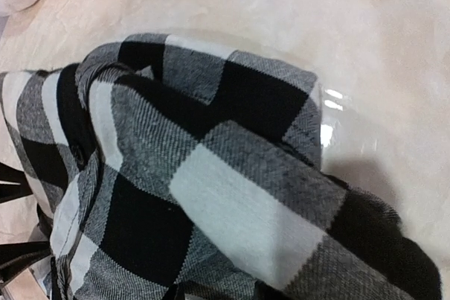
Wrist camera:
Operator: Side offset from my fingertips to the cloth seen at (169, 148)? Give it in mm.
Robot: 16 millimeters left
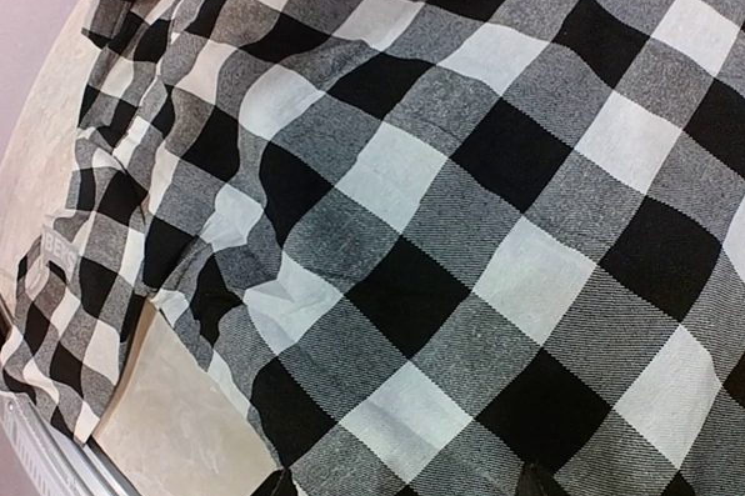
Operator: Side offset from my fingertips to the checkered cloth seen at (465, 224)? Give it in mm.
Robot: 25 millimeters right
